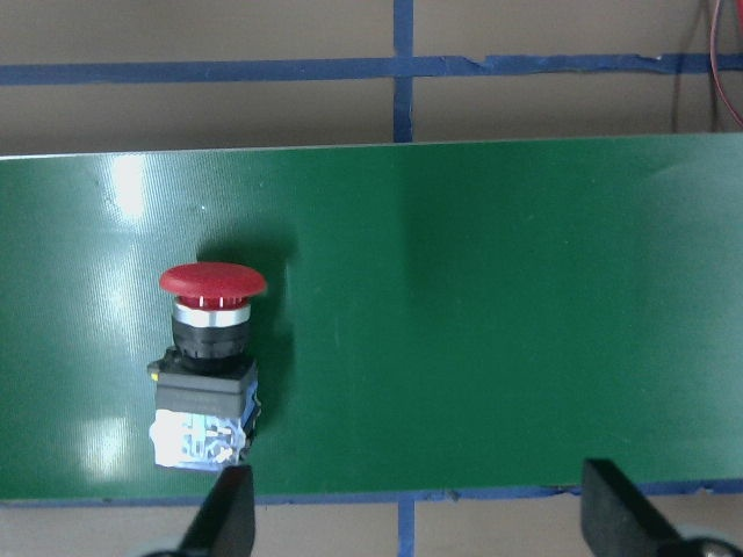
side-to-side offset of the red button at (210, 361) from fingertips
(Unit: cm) Just about 7.6 cm left.
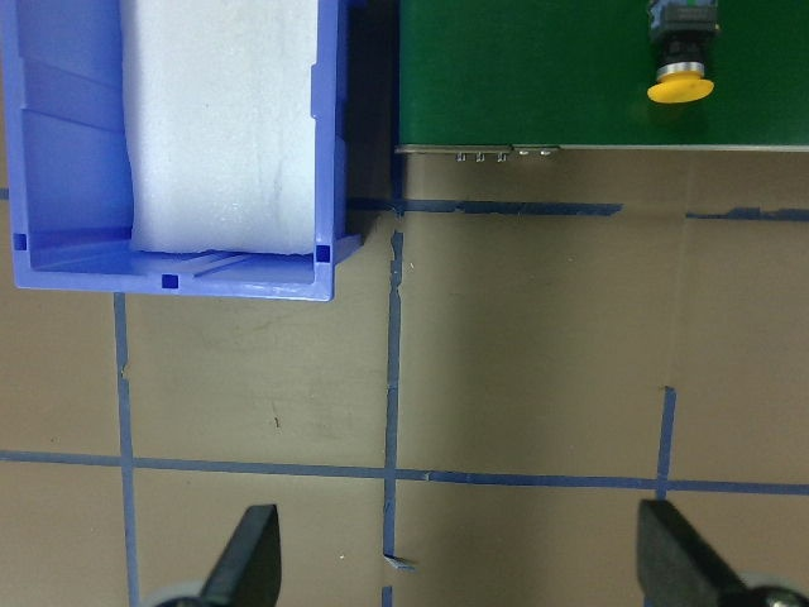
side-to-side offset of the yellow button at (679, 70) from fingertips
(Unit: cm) Just about 15.6 cm right.
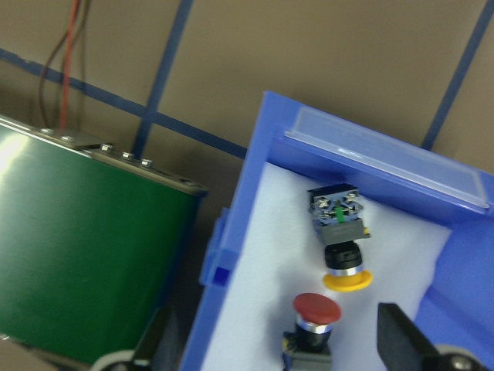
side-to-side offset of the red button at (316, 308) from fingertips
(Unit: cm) Just about 4.1 cm right.
